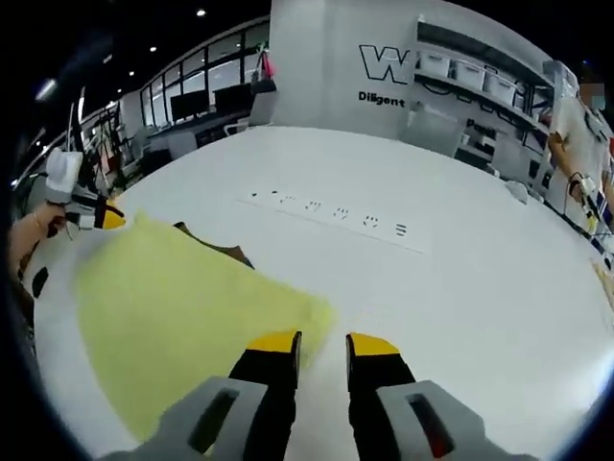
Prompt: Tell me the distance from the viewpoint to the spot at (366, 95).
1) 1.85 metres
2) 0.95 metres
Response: 1

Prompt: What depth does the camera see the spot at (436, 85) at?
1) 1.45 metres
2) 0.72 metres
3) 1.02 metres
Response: 1

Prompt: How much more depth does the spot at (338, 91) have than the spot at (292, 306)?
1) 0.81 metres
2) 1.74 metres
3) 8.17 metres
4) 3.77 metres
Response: 2

